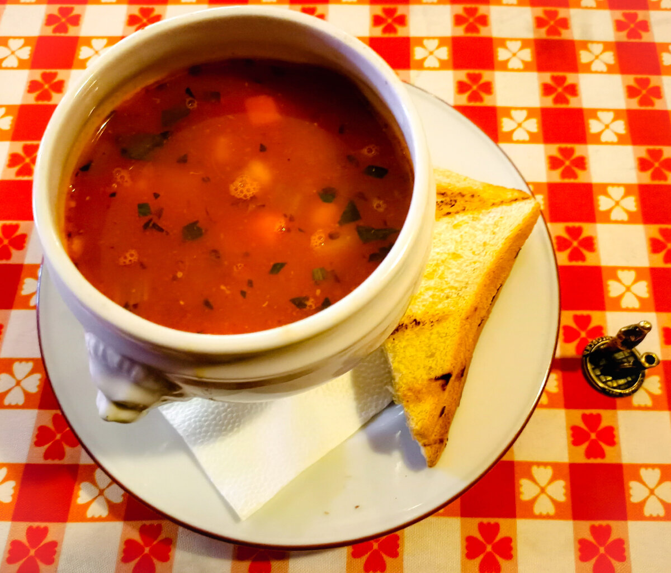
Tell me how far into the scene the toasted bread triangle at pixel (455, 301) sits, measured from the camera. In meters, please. 0.337
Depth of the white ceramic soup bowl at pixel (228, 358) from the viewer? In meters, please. 0.245
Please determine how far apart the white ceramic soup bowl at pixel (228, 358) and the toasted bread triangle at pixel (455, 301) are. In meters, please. 0.120
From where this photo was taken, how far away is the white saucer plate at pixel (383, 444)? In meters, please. 0.329
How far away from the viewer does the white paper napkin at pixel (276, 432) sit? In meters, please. 0.329
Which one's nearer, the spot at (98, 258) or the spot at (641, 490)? spot at (98, 258)
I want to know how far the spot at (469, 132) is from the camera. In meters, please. 0.363
